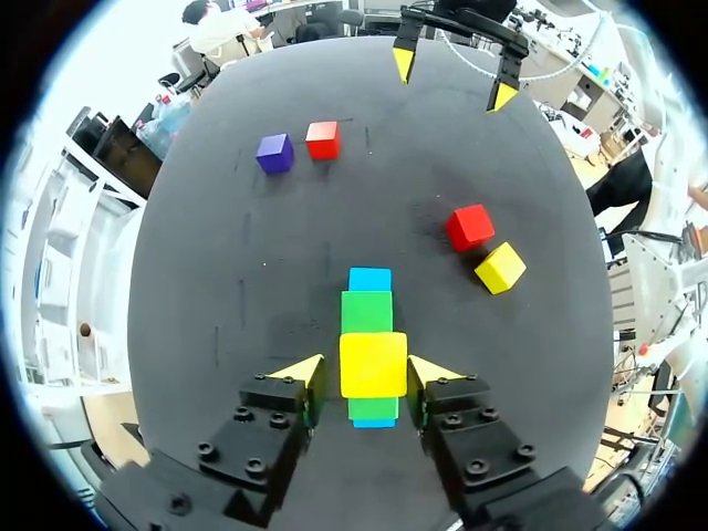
<question>Depth reading at the point at (293, 385)?
A. 76 millimetres B. 183 millimetres C. 118 millimetres D. 49 millimetres</question>
<answer>A. 76 millimetres</answer>
<question>Estimate how far from the lens the yellow cube at pixel (374, 365) is.
A. 150 millimetres B. 99 millimetres</question>
<answer>B. 99 millimetres</answer>
<question>How far off is the point at (459, 402) from whoever took this picture?
A. 21 millimetres B. 46 millimetres C. 67 millimetres D. 31 millimetres</question>
<answer>C. 67 millimetres</answer>
<question>how far away is the point at (212, 211) from the camera in this shot
A. 998 millimetres B. 223 millimetres C. 606 millimetres D. 368 millimetres</question>
<answer>B. 223 millimetres</answer>
<question>Estimate the distance from the camera to the point at (483, 367).
A. 180 millimetres B. 42 millimetres C. 20 millimetres D. 87 millimetres</question>
<answer>A. 180 millimetres</answer>
<question>What depth does the camera see the point at (198, 162) at?
A. 369 millimetres B. 246 millimetres</question>
<answer>B. 246 millimetres</answer>
<question>Report the depth value at the point at (210, 215).
A. 222 millimetres B. 467 millimetres</question>
<answer>A. 222 millimetres</answer>
<question>Measure how far the point at (483, 367) and the yellow cube at pixel (374, 365) are from each other.
A. 96 millimetres B. 140 millimetres</question>
<answer>B. 140 millimetres</answer>
